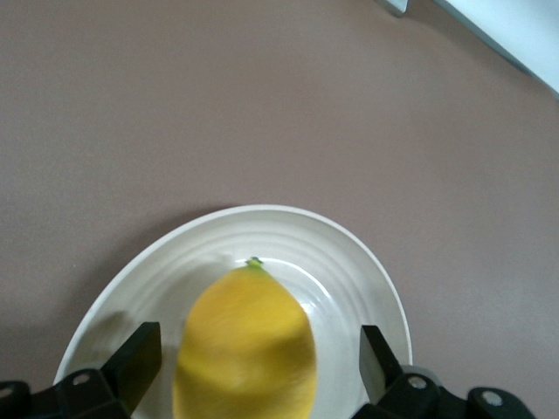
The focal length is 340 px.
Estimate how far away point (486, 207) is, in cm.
30.5
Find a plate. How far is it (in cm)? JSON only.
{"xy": [334, 277], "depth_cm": 20.9}
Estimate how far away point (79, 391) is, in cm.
9.7
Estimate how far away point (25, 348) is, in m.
0.15
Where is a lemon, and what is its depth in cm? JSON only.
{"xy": [247, 358], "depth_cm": 13.5}
